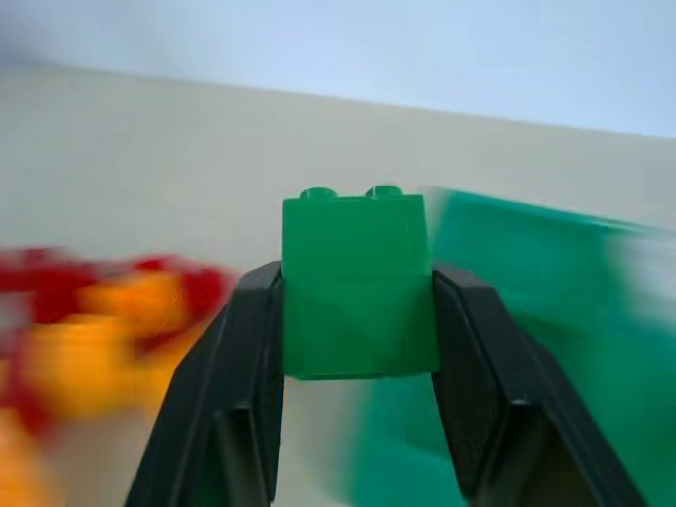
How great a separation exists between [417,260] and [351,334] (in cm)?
2.1

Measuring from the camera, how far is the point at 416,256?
0.090 m

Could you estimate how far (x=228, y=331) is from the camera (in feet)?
0.221

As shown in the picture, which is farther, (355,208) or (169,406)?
(355,208)

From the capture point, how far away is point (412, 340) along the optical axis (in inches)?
3.35

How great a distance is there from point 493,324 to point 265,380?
0.037m

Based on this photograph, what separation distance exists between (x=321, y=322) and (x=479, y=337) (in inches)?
1.32

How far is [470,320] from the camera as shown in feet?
0.222

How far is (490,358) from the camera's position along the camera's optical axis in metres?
0.061

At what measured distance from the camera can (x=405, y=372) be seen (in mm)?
85

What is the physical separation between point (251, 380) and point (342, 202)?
0.049 meters

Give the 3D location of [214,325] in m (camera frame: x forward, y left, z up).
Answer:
(0.069, 0.020, -0.012)

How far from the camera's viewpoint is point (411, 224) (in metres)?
0.092

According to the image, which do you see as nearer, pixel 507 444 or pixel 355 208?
pixel 507 444

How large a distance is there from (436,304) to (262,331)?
0.037 meters

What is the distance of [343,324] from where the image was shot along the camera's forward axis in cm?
8.6

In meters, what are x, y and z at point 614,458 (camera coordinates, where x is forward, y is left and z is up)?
(0.054, -0.037, -0.027)

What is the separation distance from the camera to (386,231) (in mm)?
92

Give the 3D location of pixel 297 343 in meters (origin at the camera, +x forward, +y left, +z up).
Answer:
(0.086, 0.007, -0.019)

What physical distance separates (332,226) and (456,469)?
2.10 inches

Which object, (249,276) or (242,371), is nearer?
(242,371)
